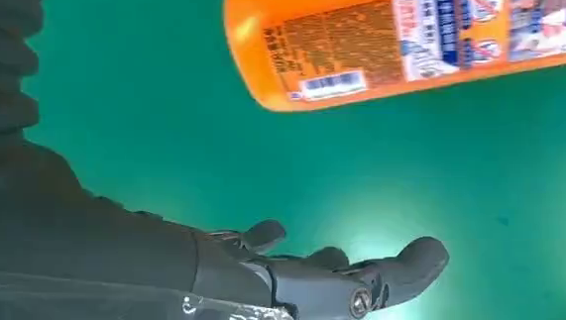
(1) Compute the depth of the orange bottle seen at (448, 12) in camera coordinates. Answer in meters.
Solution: Depth: 0.175 meters.
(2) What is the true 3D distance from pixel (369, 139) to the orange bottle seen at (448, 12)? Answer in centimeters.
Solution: Close to 15.0 centimeters.
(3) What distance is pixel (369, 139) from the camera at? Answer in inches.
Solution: Estimated at 12.5 inches.
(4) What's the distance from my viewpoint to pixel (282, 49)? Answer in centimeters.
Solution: The depth is 20.2 centimeters.
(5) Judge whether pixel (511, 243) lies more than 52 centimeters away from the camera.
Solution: no
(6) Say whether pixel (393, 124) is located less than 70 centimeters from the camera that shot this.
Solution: yes
